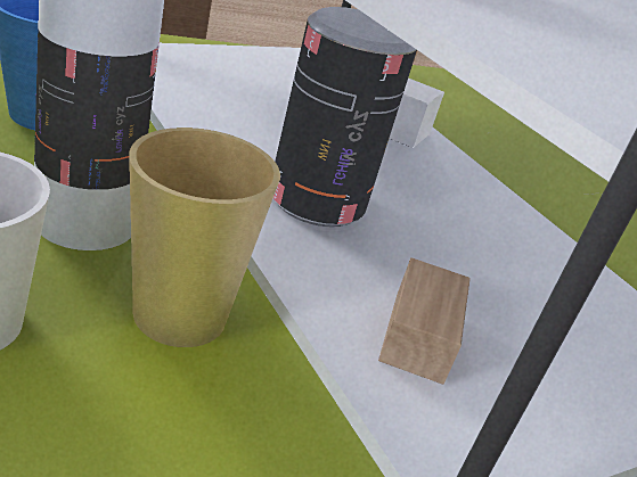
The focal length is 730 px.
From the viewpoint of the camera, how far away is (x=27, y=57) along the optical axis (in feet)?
1.51

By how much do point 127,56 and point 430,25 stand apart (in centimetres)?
15.3

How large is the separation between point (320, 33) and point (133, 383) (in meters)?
0.21

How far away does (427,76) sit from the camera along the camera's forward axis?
0.78 m

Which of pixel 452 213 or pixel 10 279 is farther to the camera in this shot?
pixel 452 213

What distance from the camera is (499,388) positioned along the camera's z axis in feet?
1.23

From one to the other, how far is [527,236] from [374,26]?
0.620 ft

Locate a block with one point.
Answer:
(426, 321)

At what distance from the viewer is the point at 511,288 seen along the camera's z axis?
1.489 ft

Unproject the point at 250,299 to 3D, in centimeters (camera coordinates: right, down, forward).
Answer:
(-3.8, 3.4, 39.9)

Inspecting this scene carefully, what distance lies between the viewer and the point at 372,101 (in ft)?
1.36

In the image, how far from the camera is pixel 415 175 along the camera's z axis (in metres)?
0.55

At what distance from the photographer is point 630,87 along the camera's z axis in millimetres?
263

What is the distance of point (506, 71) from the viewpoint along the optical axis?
24.6 cm

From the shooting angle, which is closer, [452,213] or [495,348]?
[495,348]

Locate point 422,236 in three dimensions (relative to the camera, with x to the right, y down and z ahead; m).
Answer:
(0.067, -0.002, 0.482)

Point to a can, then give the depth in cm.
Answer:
[340,115], 41.7 cm

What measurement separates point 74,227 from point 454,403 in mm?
218
